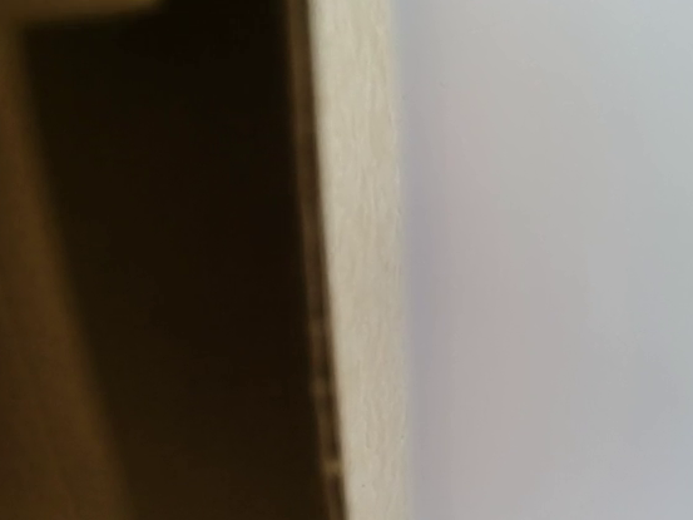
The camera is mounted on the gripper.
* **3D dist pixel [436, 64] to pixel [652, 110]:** 182mm
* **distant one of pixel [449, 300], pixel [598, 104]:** pixel [449, 300]
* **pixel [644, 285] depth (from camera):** 544mm
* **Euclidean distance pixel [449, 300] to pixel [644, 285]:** 181mm
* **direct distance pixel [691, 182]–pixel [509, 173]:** 155mm
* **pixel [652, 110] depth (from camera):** 487mm
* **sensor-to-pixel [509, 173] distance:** 544mm
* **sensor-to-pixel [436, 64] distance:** 527mm
